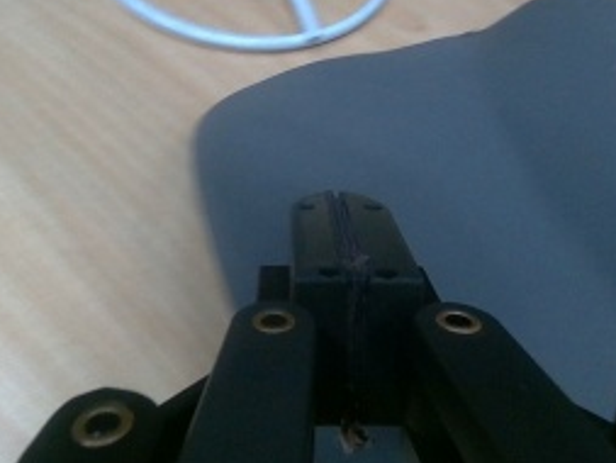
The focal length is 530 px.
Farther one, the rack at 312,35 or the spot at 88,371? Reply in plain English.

Between the rack at 312,35 and the spot at 88,371, the greater distance from the camera belongs to the rack at 312,35.

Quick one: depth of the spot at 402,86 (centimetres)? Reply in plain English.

Measured from the camera, the spot at 402,86 is 20.6 centimetres away.

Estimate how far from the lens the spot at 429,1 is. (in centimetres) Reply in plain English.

From the viewpoint of this photo, the spot at 429,1 is 23.9 centimetres away.

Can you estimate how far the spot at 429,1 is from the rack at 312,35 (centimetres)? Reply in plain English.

The Euclidean distance from the rack at 312,35 to the spot at 429,1 measures 6.6 centimetres.

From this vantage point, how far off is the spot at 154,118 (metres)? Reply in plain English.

In this image, the depth of the spot at 154,118 is roughly 0.185 metres.

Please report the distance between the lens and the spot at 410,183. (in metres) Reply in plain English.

The spot at 410,183 appears at a camera distance of 0.189 metres.

